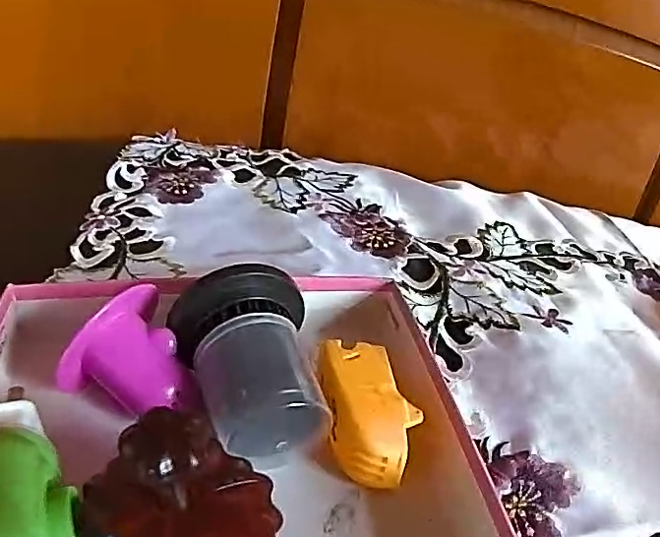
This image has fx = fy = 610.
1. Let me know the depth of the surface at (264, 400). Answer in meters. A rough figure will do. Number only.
0.20
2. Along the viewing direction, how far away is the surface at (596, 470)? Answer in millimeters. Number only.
245
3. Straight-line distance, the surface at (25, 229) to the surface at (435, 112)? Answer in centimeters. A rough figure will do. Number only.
35
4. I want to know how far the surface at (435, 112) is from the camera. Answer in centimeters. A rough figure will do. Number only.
52
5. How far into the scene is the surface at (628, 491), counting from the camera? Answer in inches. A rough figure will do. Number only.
9
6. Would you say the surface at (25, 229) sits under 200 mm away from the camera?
nope
